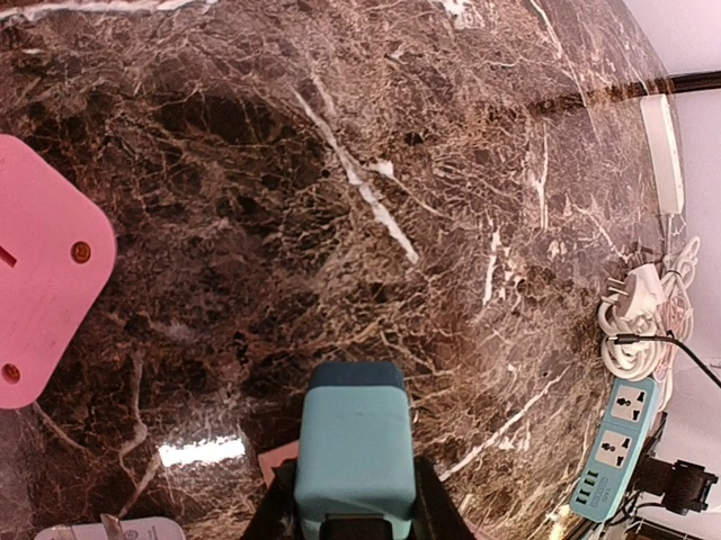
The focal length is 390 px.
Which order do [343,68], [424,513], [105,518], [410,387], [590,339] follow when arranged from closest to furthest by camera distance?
1. [424,513]
2. [105,518]
3. [343,68]
4. [410,387]
5. [590,339]

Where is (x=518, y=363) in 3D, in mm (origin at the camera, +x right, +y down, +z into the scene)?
(102, 56, 216)

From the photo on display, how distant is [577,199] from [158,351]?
27.5cm

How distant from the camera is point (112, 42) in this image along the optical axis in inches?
3.62

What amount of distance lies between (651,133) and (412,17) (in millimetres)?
408

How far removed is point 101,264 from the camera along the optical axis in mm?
87

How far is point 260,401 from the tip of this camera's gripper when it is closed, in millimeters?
52

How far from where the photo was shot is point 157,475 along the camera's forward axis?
0.11 metres

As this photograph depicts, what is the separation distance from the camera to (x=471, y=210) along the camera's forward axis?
181 mm

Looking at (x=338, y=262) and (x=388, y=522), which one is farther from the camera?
(x=338, y=262)

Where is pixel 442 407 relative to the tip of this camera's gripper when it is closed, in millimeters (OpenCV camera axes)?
(43, 14, 89)

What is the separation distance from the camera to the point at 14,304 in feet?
0.24

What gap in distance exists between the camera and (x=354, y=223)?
14.6cm

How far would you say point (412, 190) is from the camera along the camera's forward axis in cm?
16.0

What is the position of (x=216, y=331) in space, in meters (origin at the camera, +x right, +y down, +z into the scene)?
(-0.044, 0.020, 0.121)

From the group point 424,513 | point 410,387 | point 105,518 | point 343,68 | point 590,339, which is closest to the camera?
point 424,513

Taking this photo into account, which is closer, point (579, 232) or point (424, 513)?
point (424, 513)

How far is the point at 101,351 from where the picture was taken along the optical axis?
0.10 m

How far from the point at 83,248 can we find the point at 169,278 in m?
0.03

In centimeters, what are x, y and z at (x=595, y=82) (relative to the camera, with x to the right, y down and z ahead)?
(21.9, -16.9, 27.0)

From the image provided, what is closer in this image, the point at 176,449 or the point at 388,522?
the point at 388,522

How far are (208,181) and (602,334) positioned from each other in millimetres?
336

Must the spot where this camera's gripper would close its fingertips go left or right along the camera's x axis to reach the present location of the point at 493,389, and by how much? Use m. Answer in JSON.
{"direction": "right", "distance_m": 0.080}

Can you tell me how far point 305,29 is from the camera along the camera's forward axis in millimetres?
128

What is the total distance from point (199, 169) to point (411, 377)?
0.12 metres

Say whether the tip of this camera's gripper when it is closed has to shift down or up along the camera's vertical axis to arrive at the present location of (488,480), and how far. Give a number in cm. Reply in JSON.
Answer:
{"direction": "down", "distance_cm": 8.2}

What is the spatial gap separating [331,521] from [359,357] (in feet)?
0.28
